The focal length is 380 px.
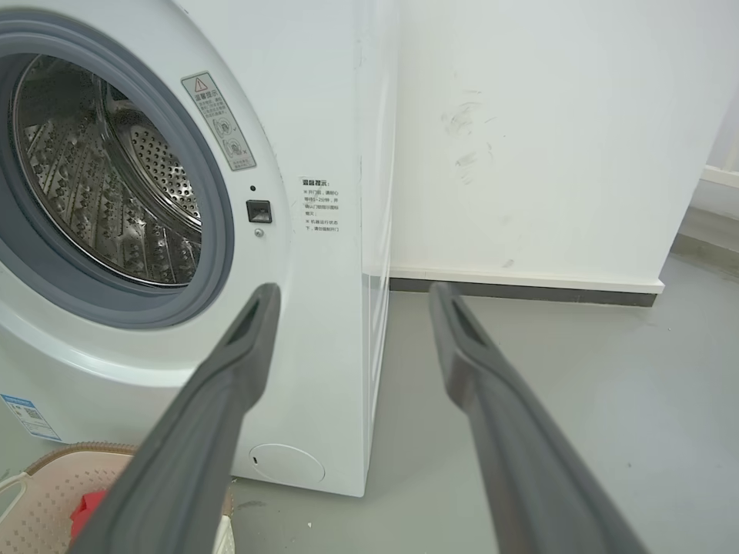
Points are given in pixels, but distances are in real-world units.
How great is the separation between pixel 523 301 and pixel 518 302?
0.052 ft

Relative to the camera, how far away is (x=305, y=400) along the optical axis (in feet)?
1.542

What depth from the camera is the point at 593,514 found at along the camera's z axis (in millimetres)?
58

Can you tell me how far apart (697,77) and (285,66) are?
0.867 meters

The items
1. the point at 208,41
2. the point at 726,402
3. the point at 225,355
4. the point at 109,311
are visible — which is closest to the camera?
the point at 225,355

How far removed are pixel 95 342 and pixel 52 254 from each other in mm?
132

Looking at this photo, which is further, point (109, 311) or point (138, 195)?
point (138, 195)

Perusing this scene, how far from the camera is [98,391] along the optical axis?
0.521m

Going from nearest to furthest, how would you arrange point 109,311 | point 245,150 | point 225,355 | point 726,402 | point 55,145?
point 225,355 → point 245,150 → point 109,311 → point 55,145 → point 726,402

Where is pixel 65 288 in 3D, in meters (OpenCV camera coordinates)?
(-0.389, 0.015, 0.459)

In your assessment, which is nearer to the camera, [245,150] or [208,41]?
[208,41]

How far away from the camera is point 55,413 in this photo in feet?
1.898

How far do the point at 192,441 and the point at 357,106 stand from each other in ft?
0.882

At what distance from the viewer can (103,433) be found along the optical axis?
58.8cm

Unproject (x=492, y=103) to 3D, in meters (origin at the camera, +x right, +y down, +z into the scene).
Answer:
(0.260, -0.371, 0.816)

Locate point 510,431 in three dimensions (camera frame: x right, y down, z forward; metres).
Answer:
(0.026, 0.029, 0.073)

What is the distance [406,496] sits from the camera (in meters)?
0.612

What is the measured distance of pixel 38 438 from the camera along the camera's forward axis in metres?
0.647

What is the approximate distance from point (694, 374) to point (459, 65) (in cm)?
82.6

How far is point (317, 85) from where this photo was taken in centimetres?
27.5

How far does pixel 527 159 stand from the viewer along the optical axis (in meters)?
0.864

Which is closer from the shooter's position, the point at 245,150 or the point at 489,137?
the point at 245,150

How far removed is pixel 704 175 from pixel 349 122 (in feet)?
5.107
